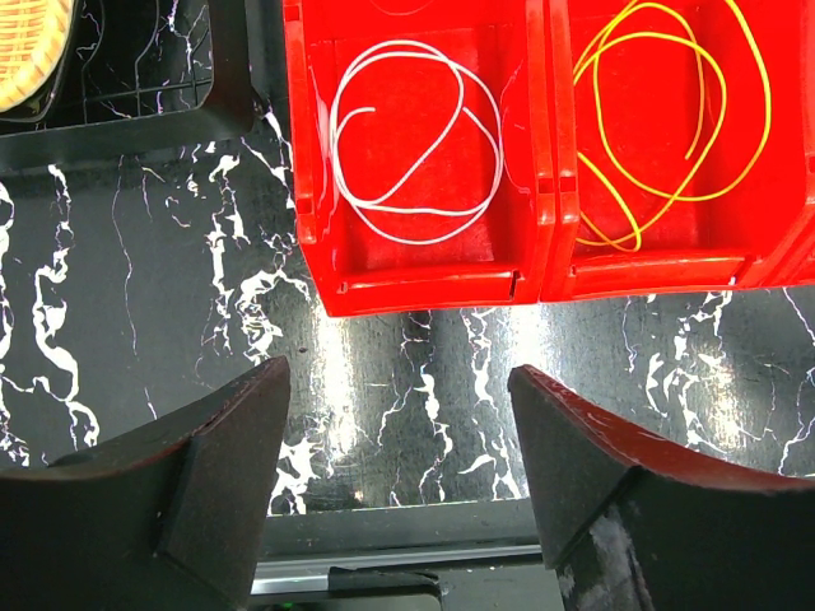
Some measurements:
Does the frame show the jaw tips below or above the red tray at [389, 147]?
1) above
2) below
2
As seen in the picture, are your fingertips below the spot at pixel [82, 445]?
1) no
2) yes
1
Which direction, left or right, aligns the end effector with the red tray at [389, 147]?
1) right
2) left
2
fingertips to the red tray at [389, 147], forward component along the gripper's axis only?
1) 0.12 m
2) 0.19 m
2
